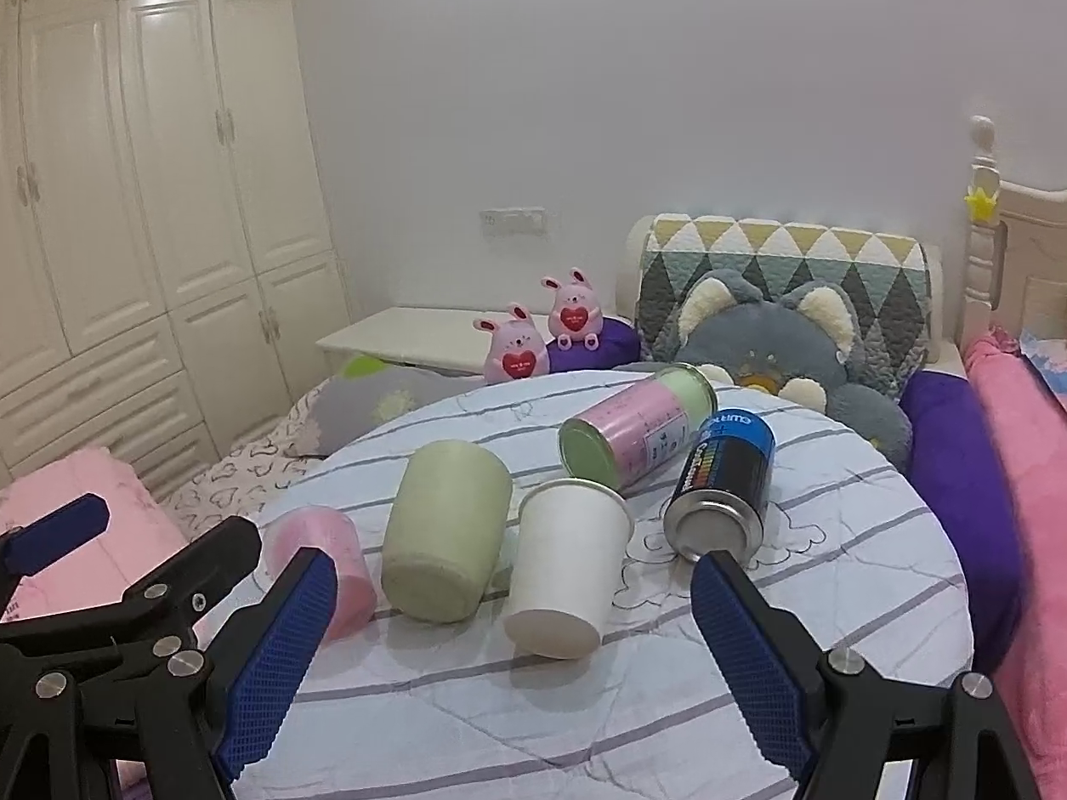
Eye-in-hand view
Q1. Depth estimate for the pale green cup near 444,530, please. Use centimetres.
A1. 29.5

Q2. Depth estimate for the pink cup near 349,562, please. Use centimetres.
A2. 29.6

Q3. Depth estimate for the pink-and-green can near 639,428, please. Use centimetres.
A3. 38.0

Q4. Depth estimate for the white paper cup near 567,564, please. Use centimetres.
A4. 26.7

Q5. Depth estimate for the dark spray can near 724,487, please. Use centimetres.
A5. 28.9

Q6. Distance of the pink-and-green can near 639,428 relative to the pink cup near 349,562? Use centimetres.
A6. 22.3

